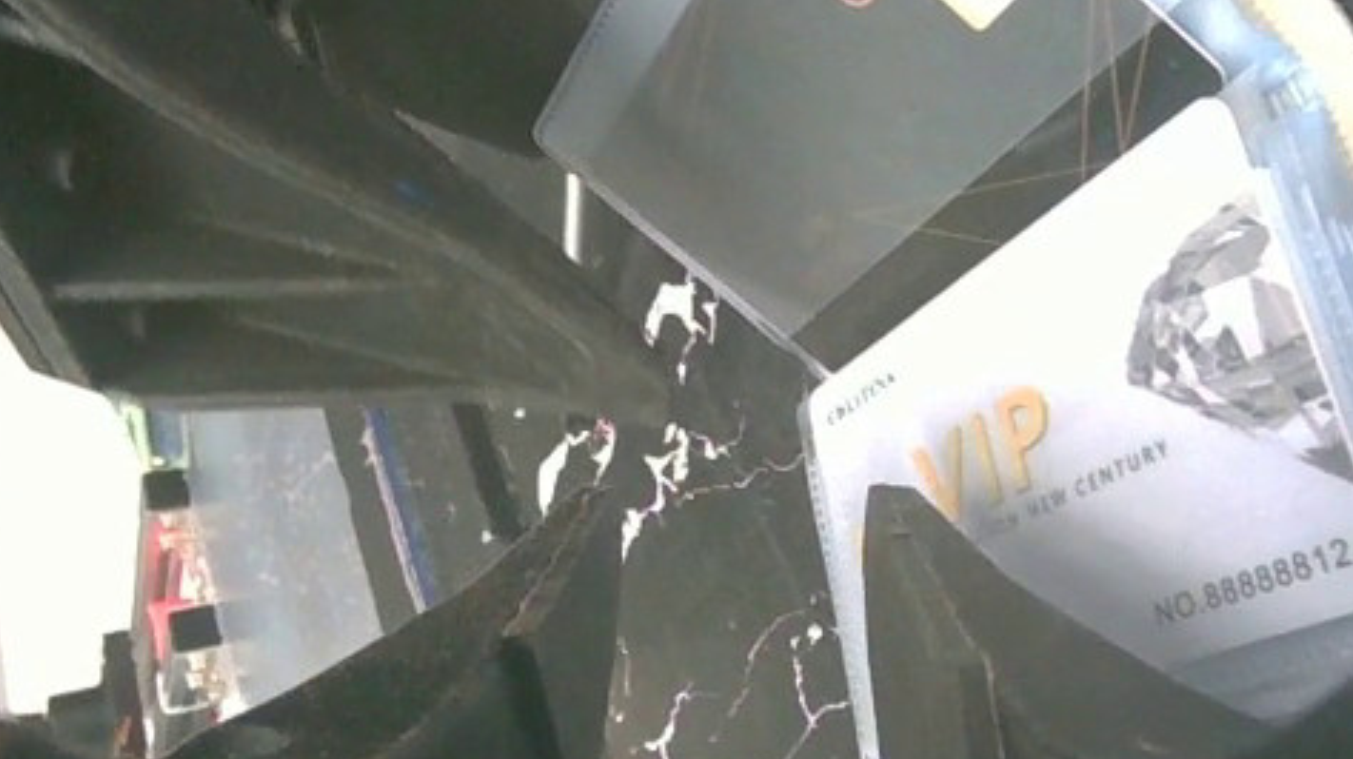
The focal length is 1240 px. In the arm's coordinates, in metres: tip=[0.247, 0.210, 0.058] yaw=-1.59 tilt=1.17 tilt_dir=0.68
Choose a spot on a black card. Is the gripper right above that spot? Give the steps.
Black card: pixel (917, 67)
Going straight down, the gripper lands at: (1021, 468)
Gap right in the picture ~ 0.007 m, after correcting for the viewing angle (in raw pixels, the point is left of the landing spot)
Gap up in the picture ~ 0.054 m
Picture right, in the arm's axes = (cos(yaw), sin(yaw)) = (cos(-1.59), sin(-1.59)) = (-0.019, -1.000)
Picture up, in the arm's axes = (-sin(yaw), cos(yaw)) = (1.000, -0.019)
Move = gap right * picture right + gap up * picture up = 0.007 * (-0.019, -1.000) + 0.054 * (1.000, -0.019) = (0.054, -0.008) m
Goal = tip + move = (0.247, 0.210) + (0.054, -0.008) = (0.301, 0.202) m
Length of the move = sqrt(0.054**2 + (-0.008)**2) = 0.055 m
Lined up (within 0.02 m)? 0.055 >= 0.02, so no
